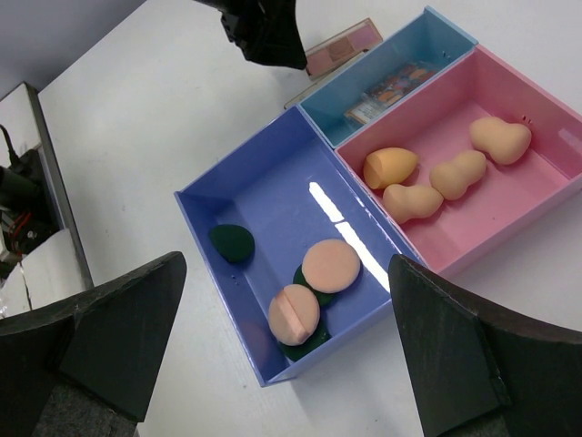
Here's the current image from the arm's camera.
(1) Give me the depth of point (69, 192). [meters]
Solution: 0.570 m.
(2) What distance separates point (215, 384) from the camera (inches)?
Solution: 15.0 in.
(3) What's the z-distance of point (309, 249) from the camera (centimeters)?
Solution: 37.5 cm.
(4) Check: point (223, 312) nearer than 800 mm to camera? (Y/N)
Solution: Y.
